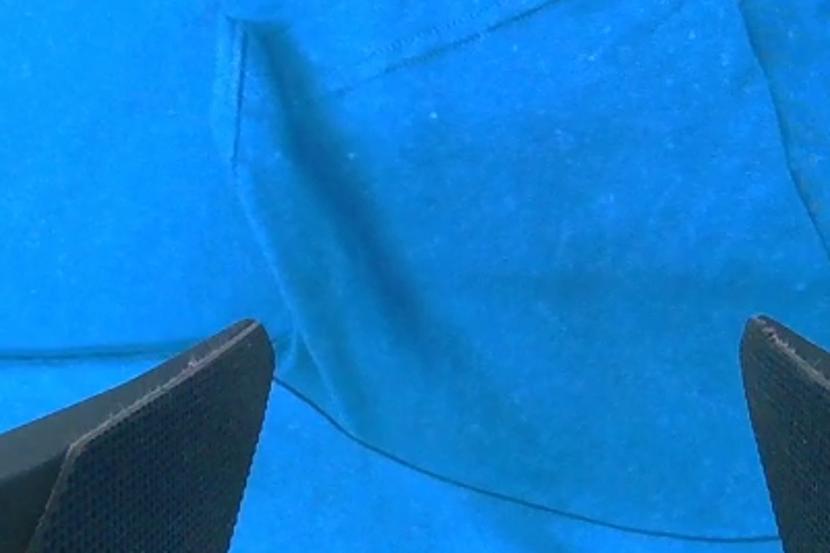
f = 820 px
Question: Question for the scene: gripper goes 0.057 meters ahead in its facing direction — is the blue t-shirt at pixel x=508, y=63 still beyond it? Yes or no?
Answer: Yes

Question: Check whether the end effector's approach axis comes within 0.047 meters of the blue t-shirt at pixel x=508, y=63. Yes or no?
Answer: Yes

